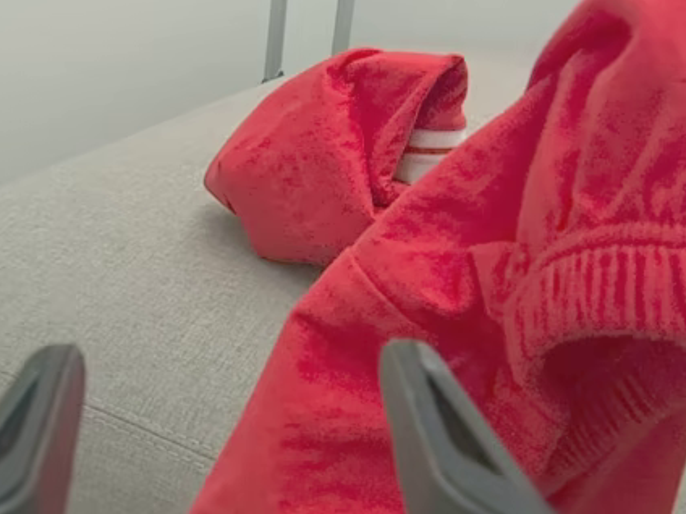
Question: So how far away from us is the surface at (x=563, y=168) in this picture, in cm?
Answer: It's about 13.9 centimetres away.

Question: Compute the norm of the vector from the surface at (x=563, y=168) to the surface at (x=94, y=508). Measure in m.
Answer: roughly 0.285 metres

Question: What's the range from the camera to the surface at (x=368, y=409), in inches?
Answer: About 7.5 inches.

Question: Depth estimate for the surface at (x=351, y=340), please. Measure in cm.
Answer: Somewhere near 19.0 centimetres.

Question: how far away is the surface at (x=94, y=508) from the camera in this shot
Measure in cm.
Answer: That's 34.3 centimetres.

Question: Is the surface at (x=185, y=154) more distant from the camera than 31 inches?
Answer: No

